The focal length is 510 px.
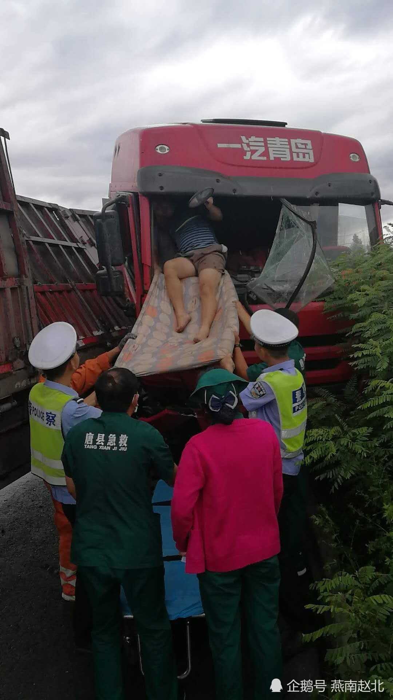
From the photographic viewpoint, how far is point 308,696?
264cm

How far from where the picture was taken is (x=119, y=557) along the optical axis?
94.1 inches

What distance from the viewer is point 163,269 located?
479cm

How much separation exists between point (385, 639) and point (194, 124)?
443 cm

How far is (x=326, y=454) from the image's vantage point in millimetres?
3420

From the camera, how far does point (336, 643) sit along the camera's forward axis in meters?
2.69

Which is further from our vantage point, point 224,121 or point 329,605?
point 224,121

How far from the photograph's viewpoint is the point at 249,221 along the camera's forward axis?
18.1 ft

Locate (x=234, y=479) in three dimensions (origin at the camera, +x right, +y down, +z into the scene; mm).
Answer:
(172, 584, 2297)

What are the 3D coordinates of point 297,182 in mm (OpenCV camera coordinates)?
(967, -1611, 4895)

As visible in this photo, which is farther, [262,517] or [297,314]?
[297,314]

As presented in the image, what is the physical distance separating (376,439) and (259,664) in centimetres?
168

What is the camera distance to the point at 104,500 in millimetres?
2430

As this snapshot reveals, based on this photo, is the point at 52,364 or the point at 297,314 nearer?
the point at 52,364

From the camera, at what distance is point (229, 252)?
582 cm

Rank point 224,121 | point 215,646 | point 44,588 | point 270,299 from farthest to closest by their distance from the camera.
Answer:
point 224,121 > point 270,299 > point 44,588 > point 215,646

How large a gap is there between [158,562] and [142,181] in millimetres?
3338

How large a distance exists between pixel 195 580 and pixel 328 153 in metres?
4.14

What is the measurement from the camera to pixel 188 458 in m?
2.29

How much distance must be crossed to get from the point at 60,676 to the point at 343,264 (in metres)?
3.90

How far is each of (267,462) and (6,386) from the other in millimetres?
2429

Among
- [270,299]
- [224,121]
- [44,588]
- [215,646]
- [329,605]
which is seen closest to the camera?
[215,646]

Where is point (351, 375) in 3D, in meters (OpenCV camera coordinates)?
(1.45, 0.24, 4.76)
